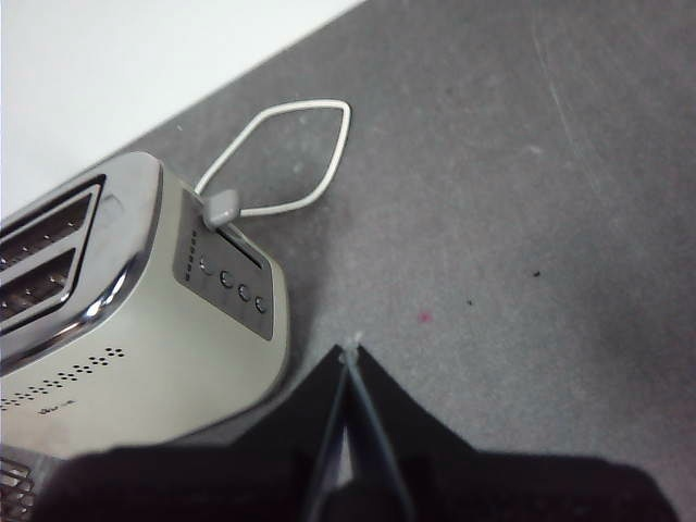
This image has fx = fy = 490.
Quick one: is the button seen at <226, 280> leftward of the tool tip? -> Yes.
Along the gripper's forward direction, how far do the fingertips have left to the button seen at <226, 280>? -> 0.209 meters.
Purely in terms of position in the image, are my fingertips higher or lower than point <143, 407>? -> Higher.
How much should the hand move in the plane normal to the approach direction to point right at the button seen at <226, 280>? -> 0.093 meters left, 0.069 meters down.
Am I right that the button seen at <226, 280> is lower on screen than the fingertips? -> No.
